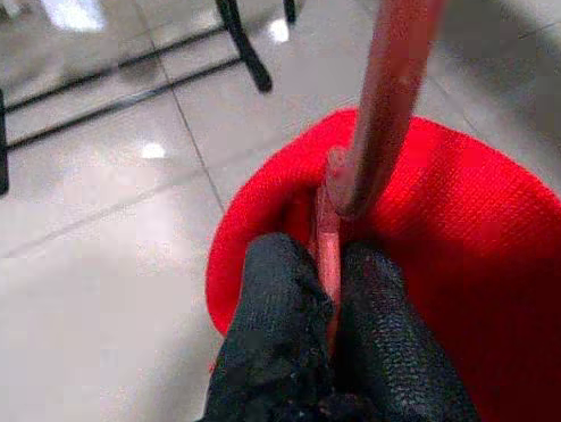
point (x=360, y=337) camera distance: 6.4 cm
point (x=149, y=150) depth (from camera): 96.0 cm
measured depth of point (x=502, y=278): 8.7 cm
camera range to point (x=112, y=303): 79.6 cm
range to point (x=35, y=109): 108.0 cm
